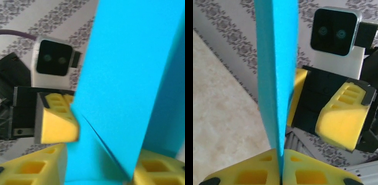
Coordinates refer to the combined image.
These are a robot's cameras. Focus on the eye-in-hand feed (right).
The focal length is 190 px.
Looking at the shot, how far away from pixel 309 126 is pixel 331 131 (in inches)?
3.04

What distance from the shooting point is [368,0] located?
0.59 meters

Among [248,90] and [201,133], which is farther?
[248,90]

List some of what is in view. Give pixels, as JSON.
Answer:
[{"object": "sheet", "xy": [274, 59]}]

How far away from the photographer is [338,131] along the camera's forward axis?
4.99 inches

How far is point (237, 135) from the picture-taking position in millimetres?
520

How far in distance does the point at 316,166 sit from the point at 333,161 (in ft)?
2.60

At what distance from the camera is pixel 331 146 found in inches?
30.63

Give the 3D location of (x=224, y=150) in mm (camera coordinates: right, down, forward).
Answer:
(-146, 139, 451)

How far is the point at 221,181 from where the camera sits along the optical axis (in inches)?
2.46

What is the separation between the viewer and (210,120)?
1.541ft

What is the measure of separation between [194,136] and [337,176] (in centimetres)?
40.8

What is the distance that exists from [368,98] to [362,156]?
0.71 m

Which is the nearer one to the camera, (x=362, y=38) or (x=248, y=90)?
(x=362, y=38)

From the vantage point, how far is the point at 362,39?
18.2 cm

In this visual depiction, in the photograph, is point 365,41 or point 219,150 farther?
point 219,150

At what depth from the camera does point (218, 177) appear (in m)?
0.07

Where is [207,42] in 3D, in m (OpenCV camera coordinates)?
(-0.307, -0.196, 0.729)
